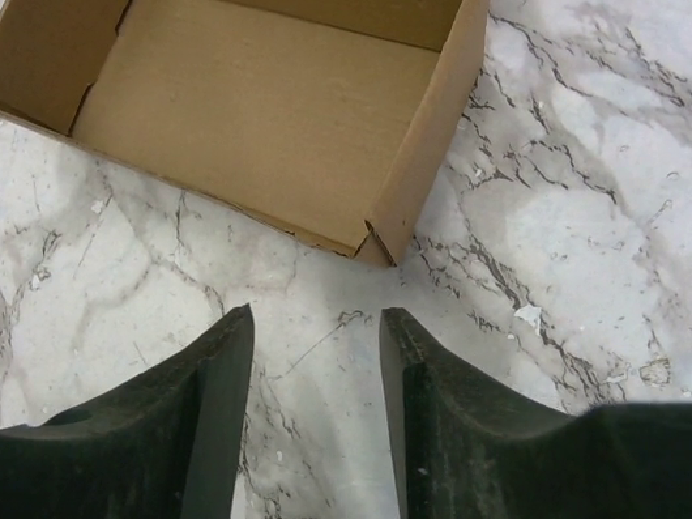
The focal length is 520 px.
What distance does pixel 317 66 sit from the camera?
22.1 cm

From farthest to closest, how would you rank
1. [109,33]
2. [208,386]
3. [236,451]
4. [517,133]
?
[109,33] > [517,133] > [236,451] > [208,386]

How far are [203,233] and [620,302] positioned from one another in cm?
16.4

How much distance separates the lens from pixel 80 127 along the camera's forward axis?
0.808ft

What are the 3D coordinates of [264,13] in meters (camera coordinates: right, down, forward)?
(-0.037, -0.112, 0.233)

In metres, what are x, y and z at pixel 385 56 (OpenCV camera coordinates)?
(0.017, -0.085, 0.213)

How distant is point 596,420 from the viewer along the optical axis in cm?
4.0

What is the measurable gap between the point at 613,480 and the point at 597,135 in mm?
179

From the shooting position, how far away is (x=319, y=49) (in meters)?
0.22

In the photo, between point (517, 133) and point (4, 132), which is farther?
point (4, 132)

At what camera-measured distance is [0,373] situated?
23.3 centimetres

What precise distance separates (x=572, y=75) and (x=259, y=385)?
170 millimetres

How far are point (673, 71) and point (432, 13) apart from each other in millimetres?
90

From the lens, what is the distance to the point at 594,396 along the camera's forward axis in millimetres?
173

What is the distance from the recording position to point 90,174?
241 millimetres

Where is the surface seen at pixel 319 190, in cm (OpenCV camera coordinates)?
(-1.1, -2.8, 21.0)

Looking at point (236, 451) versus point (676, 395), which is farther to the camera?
point (676, 395)

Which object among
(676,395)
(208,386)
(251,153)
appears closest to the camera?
(208,386)

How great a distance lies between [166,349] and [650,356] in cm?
18.2

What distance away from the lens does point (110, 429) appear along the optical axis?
6.4 centimetres

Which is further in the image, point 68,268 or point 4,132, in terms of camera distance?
point 4,132

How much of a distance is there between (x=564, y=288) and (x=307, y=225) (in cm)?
9.9

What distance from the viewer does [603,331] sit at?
6.93 inches
